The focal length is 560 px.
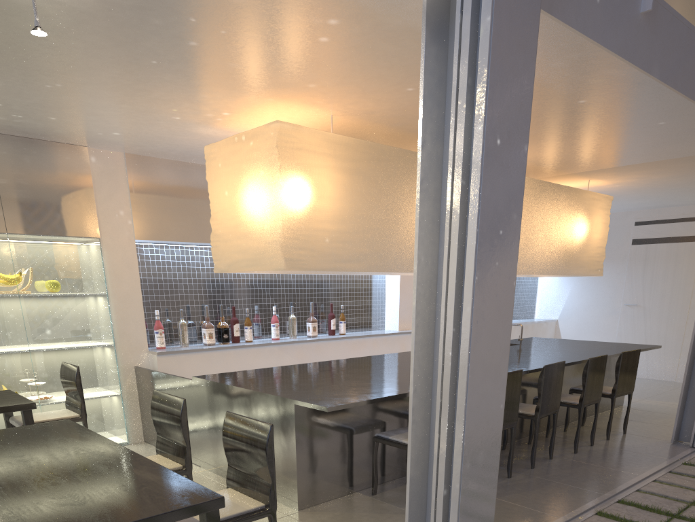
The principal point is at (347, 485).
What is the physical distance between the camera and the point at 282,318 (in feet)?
10.5

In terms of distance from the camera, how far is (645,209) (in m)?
4.15

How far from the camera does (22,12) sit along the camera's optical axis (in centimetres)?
114

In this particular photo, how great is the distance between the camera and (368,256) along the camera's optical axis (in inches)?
79.8

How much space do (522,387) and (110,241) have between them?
75.9 inches

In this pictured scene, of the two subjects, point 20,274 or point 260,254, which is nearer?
point 260,254

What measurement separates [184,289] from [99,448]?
1.63 metres

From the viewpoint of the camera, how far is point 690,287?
4059mm

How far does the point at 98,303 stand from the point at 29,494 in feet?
5.21

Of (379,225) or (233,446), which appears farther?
(379,225)

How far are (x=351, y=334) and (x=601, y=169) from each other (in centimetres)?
154

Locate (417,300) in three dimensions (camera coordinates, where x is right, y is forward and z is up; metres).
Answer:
(0.15, 1.21, 0.40)

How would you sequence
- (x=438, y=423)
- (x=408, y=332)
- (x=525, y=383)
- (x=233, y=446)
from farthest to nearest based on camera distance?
(x=408, y=332), (x=525, y=383), (x=233, y=446), (x=438, y=423)

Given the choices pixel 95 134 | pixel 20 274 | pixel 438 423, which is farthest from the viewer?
pixel 20 274

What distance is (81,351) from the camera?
2.39 metres

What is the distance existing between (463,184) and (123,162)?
74.2 inches

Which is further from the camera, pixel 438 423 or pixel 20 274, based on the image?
pixel 20 274

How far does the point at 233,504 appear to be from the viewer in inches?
51.1

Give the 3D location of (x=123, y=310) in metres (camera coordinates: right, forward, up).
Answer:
(-1.00, 2.48, 0.78)

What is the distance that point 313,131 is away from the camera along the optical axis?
1750 mm

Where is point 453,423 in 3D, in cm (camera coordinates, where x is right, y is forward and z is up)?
(23, 123, 14)

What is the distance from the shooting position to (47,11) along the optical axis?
113cm

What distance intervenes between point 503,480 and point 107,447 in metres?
1.40
